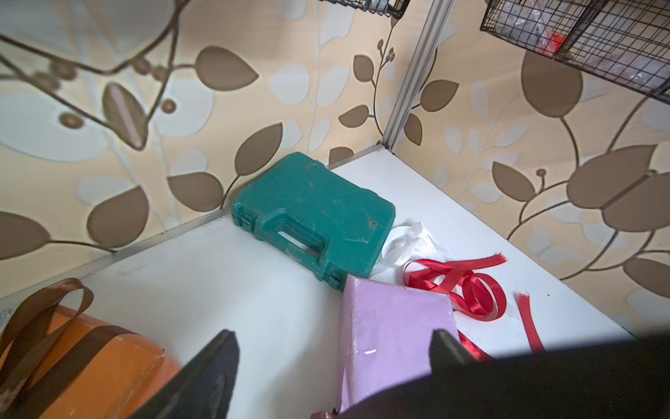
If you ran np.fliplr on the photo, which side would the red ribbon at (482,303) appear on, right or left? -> left
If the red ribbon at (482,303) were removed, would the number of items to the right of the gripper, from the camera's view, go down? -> yes
